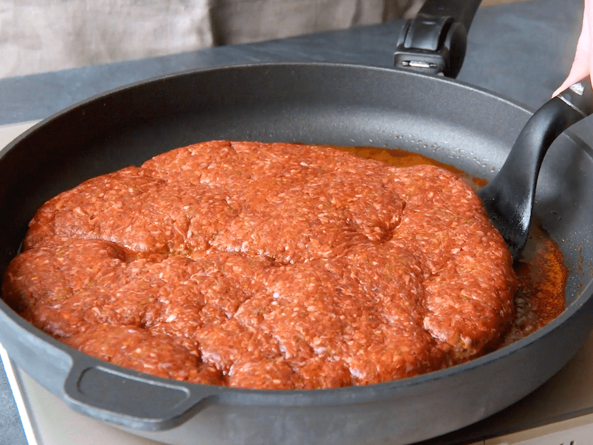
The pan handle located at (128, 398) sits 374 mm from the camera.
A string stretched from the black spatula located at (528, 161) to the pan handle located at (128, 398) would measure 243 mm.
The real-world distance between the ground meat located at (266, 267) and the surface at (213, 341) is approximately 55 mm.
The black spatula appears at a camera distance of 524 mm.
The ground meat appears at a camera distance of 484 mm.
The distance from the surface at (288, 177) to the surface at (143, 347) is 148 mm.
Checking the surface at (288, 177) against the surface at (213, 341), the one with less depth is the surface at (213, 341).
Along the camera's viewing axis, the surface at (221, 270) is 481 mm out.
